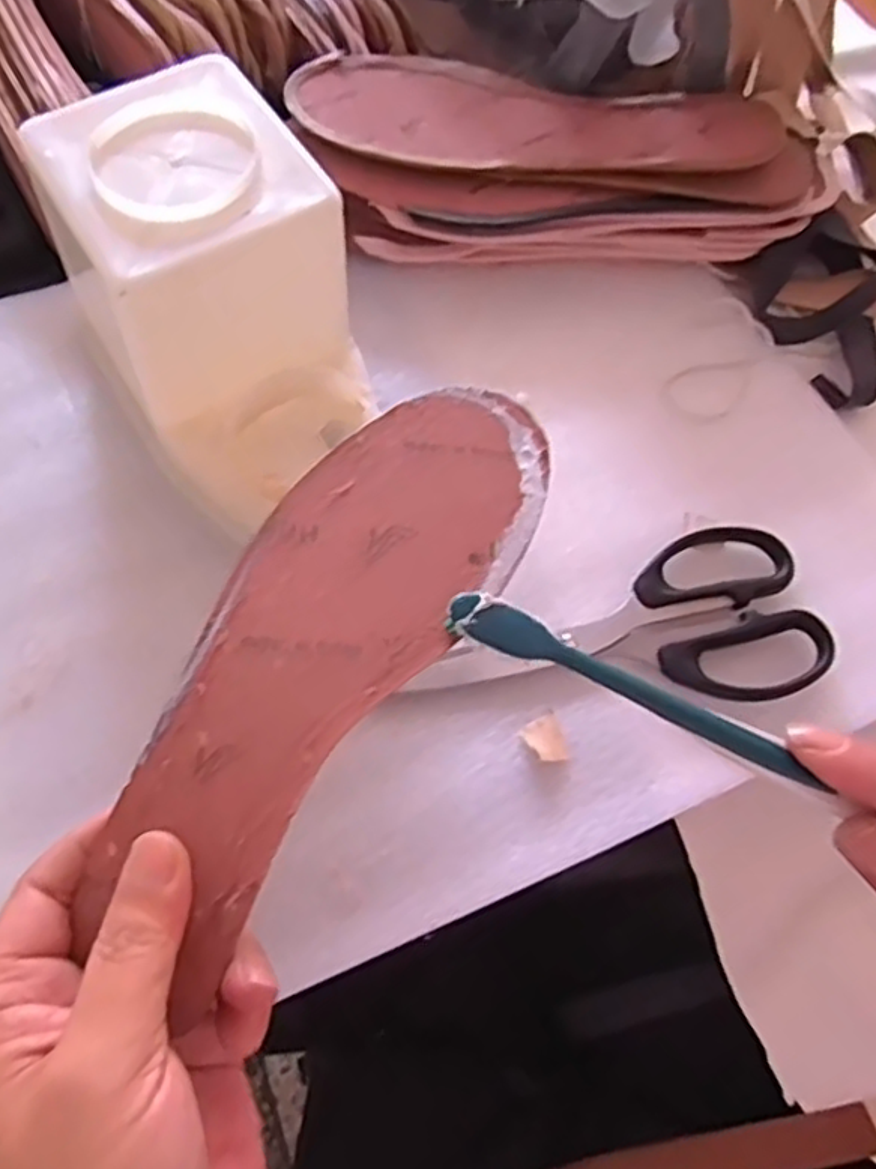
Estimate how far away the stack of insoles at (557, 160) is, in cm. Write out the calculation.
Opposite edges: (308, 149), (814, 149)
Real span ≈ 27.5 cm
Span in the image = 814 - 308 = 506 px
Focal length ≈ 860 px
Depth = focal length × real span / span in the image = 860 × 27.5 / 506 = 46.7 cm
